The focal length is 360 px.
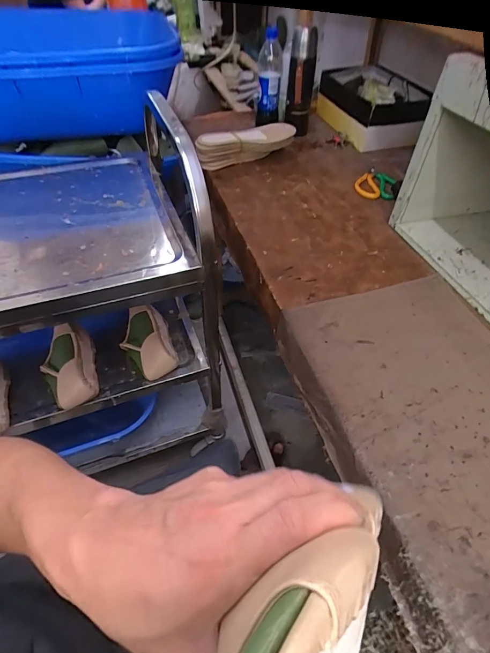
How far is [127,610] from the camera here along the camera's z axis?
16.4cm

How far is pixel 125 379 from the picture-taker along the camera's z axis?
768 millimetres

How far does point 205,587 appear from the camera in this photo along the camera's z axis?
155 mm

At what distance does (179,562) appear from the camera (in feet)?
0.54

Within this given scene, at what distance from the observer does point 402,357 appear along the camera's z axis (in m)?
0.51

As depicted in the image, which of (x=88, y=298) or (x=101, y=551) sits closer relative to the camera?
(x=101, y=551)

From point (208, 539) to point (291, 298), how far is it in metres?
0.45

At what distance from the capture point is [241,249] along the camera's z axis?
0.69 meters

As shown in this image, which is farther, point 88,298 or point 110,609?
point 88,298

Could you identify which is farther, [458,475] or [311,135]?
[311,135]

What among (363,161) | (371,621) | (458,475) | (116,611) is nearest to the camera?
(116,611)

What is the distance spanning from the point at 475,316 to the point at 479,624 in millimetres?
397

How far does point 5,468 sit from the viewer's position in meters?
0.26

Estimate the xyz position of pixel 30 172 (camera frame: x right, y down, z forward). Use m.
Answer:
(-0.452, -0.324, 0.766)

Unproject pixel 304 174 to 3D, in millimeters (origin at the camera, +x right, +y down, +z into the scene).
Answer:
(139, -356, 850)

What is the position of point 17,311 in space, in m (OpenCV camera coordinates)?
(-0.322, -0.022, 0.514)

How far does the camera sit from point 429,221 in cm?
71.5

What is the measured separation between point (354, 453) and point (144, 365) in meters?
0.48

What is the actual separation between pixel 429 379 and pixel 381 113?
71.5cm

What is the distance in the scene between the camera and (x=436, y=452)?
0.42 meters

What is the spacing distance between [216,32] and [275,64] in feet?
2.79

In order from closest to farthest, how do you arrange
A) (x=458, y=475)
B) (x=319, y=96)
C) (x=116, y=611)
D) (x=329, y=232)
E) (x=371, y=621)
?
(x=116, y=611) → (x=458, y=475) → (x=371, y=621) → (x=329, y=232) → (x=319, y=96)

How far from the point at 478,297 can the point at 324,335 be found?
0.871 feet
